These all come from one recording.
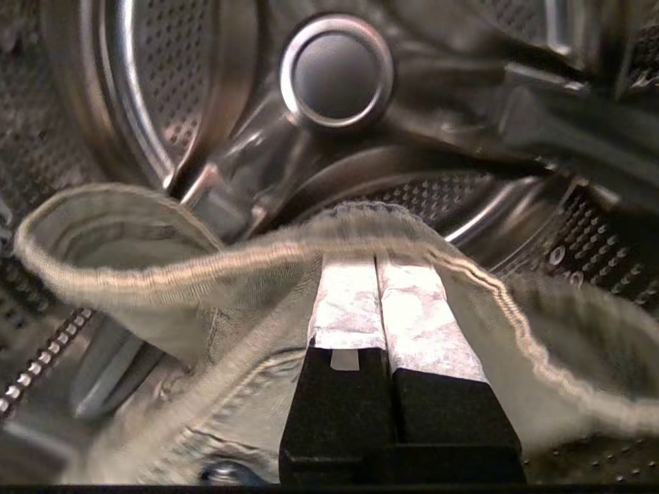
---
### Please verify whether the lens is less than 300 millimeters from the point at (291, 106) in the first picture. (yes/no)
No.

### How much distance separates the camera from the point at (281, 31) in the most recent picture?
489 millimeters.

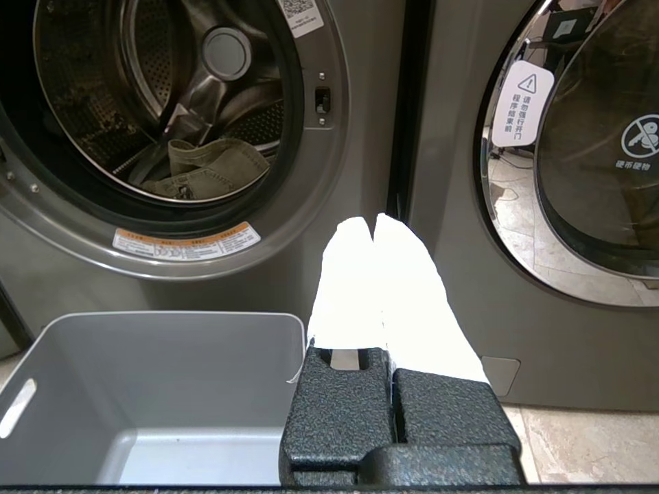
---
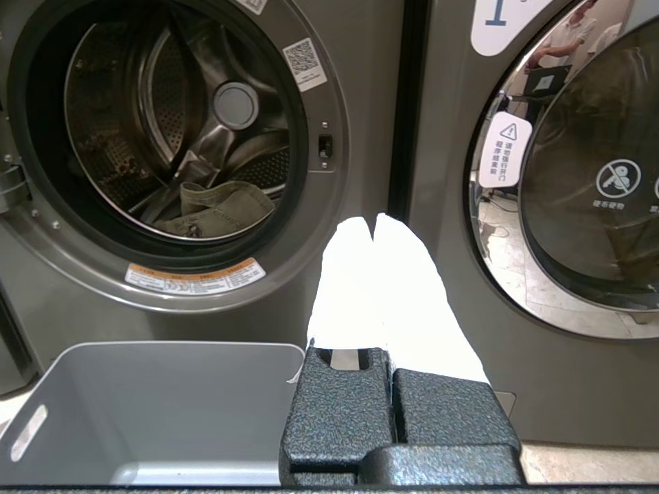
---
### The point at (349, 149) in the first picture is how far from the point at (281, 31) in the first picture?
151 millimeters.

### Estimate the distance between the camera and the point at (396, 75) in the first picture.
499 millimeters.

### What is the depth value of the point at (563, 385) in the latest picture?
800 millimeters.

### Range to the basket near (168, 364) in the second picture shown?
737 millimeters.

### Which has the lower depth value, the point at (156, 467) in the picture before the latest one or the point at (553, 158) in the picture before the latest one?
The point at (553, 158) in the picture before the latest one.

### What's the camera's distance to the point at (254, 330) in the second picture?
697 millimeters.

